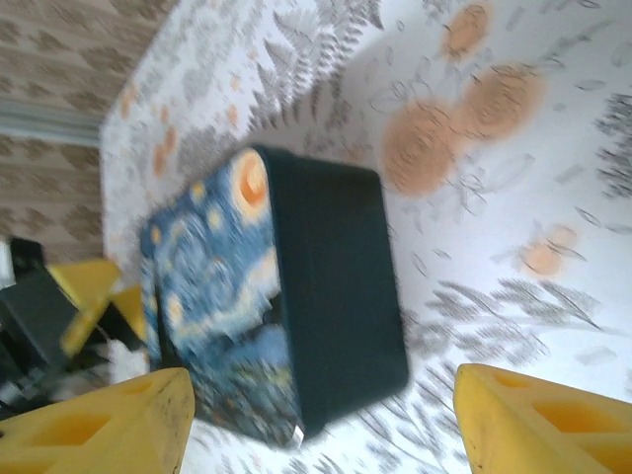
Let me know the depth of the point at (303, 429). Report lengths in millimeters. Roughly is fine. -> 145mm
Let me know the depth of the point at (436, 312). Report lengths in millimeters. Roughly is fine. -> 185mm
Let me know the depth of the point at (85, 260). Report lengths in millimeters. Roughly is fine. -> 714mm
